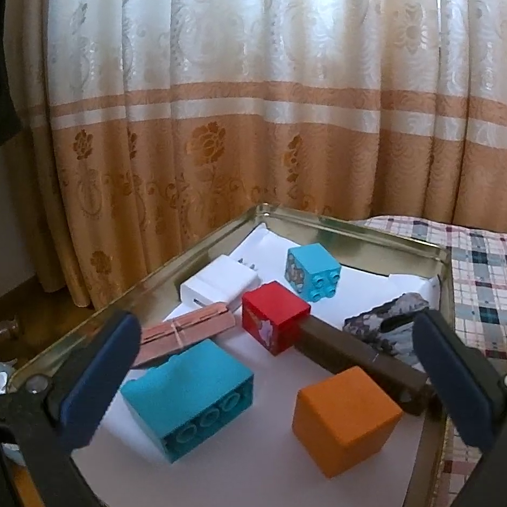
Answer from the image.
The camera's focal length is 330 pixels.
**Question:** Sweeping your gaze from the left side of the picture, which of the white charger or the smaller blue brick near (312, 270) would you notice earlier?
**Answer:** the white charger

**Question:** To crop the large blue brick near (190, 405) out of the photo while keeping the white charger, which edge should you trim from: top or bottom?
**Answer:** bottom

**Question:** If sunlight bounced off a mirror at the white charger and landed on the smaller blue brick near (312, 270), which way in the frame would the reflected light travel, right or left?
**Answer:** right

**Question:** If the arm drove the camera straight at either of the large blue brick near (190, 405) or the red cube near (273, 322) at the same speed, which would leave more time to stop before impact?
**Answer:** the red cube

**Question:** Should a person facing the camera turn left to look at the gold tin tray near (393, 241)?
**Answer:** yes

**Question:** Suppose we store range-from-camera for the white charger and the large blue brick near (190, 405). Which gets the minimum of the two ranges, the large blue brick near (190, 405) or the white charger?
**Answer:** the large blue brick

